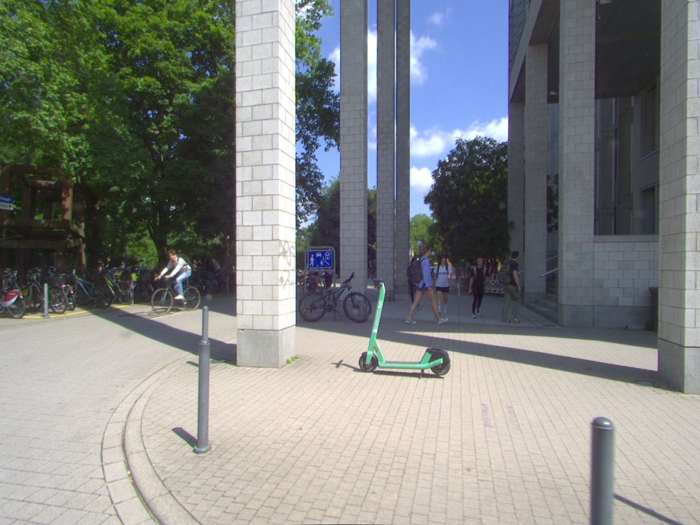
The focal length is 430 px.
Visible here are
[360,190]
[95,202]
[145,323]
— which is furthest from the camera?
[95,202]

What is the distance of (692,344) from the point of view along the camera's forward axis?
15.4ft

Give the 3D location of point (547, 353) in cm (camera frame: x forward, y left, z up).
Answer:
(663, -303, -135)

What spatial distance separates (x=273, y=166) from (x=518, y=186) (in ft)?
56.8

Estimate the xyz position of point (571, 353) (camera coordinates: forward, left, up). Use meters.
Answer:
(6.68, -3.41, -1.35)

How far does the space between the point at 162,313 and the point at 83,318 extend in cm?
189

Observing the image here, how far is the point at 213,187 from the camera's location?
1841 centimetres

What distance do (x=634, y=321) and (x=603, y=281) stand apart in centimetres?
105

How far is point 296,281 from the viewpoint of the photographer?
6.42m

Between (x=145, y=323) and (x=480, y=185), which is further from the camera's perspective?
(x=480, y=185)

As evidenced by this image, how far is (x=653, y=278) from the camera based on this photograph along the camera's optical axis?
31.8ft

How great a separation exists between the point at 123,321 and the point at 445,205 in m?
19.1

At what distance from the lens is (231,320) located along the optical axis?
35.4 feet

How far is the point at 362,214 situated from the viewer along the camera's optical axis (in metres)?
11.2

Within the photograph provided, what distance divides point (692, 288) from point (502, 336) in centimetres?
366

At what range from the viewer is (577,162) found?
1009cm

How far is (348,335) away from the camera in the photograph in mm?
8395

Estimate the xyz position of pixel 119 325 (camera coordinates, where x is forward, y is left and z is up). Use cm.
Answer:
(955, 520, -137)

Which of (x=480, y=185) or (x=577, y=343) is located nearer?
(x=577, y=343)

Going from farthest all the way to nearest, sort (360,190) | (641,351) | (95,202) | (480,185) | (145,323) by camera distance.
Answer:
(480,185) > (95,202) > (360,190) > (145,323) > (641,351)

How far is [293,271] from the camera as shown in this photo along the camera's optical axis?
6343 mm

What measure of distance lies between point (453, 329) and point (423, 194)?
692 inches
